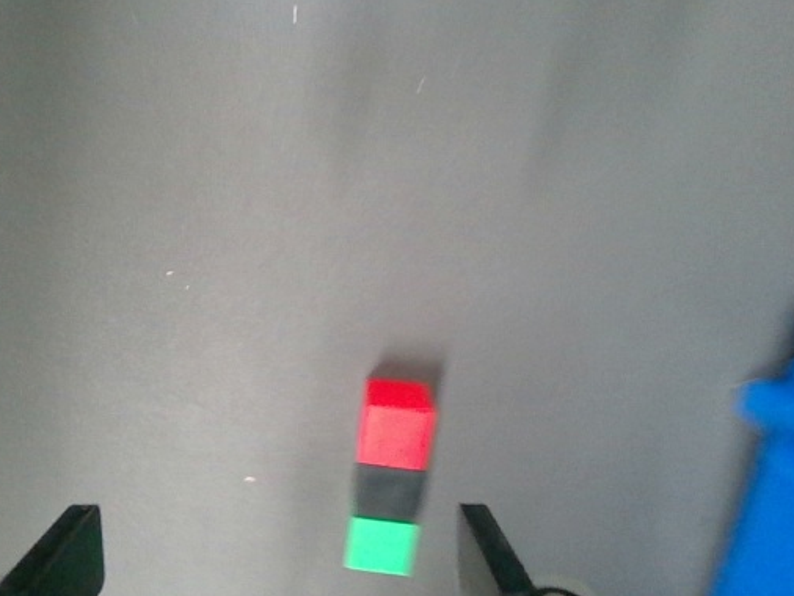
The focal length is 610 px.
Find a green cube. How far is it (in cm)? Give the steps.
Position in the image: (382, 546)
Opposite edges: (348, 542), (415, 550)
Apparent span = √((415 - 348)² + (550 - 542)²) = 67 px
Actual span ≈ 3.8 cm
Distance = focal length × actual span / apparent span = 610 × 3.8 / 67 = 34.6 cm
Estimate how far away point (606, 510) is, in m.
0.363
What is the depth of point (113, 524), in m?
0.383
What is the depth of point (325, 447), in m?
0.360
